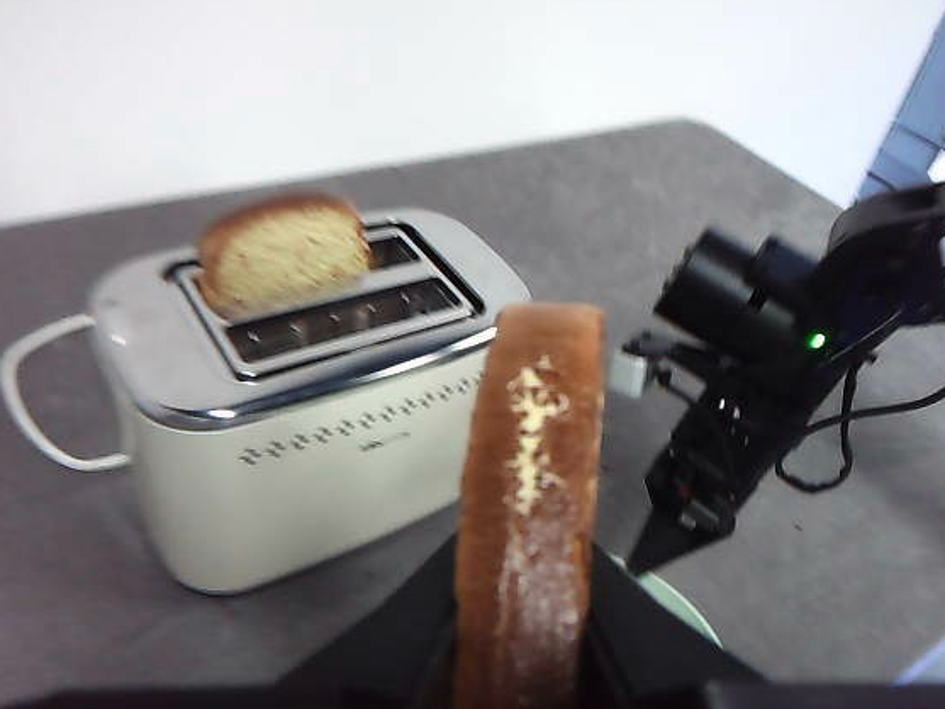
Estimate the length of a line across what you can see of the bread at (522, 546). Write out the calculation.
True size: about 1.6 cm
Edge pixels: (456, 541), (591, 552)
Size in pixels = sqrt((591 - 456)^2 + (552 - 541)^2) = 135 px
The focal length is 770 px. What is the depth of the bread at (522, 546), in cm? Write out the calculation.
Depth = focal length * true size / size in pixels = 770 * 1.6 / 135 = 9.1 cm
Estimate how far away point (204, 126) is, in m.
0.809
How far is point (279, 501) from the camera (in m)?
0.452
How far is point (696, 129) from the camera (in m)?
1.197
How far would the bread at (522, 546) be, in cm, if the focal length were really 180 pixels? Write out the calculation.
Depth = focal length * true size / size in pixels = 180 * 1.6 / 135 = 2.1 cm
